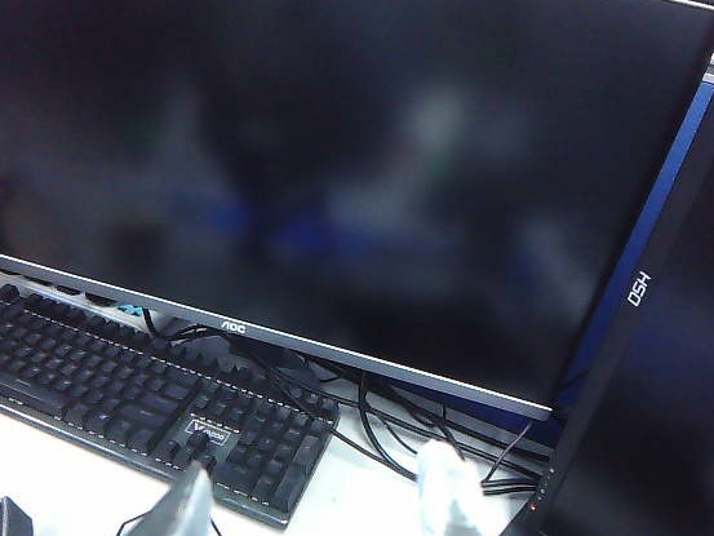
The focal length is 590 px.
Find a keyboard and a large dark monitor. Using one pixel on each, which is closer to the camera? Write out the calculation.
Keyboard: pixel (153, 404), depth: about 59.0 cm
Large dark monitor: pixel (366, 150), depth: about 47.0 cm
Comparison: 47.0 < 59.0
Closer to the camera: large dark monitor
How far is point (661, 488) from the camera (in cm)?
46.5
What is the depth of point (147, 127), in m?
0.498
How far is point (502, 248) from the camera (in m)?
0.486
